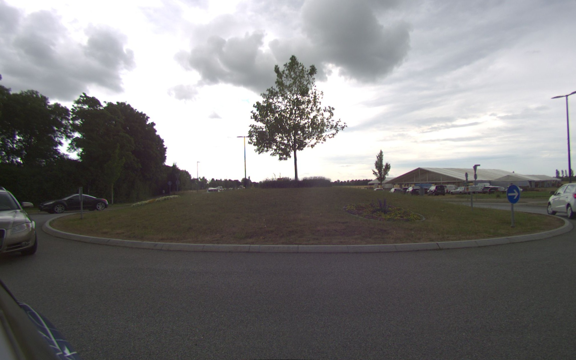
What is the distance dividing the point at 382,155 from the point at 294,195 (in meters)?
26.2

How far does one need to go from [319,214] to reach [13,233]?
24.9 ft

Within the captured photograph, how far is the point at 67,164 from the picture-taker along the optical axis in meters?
33.2

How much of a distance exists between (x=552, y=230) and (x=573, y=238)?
1092mm

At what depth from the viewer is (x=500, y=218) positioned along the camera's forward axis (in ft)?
36.6

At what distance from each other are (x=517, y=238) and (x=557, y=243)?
0.95 metres

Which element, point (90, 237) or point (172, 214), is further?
point (172, 214)

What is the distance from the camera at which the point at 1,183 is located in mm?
29066

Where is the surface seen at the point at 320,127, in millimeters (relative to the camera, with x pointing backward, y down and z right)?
(-18364, -3052, 2261)

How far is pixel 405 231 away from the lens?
8.13 meters

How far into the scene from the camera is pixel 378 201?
40.8 ft

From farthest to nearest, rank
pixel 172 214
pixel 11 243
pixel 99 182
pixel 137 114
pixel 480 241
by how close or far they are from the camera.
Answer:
1. pixel 137 114
2. pixel 99 182
3. pixel 172 214
4. pixel 480 241
5. pixel 11 243

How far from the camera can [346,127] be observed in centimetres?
1642

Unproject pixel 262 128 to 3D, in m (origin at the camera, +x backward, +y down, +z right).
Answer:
(-18.86, -3.07, -1.30)

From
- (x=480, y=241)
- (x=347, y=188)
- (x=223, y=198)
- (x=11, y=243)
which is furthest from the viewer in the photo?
(x=347, y=188)

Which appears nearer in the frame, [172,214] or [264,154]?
[172,214]

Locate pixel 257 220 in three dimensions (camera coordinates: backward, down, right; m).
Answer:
(-9.05, 1.21, -0.79)

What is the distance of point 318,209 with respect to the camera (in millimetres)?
10632

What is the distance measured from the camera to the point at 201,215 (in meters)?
9.71

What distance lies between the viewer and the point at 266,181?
17082 millimetres

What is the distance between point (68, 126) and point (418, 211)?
1860 inches

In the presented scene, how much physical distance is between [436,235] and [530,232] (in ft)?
10.2

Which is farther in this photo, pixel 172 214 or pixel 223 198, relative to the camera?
pixel 223 198
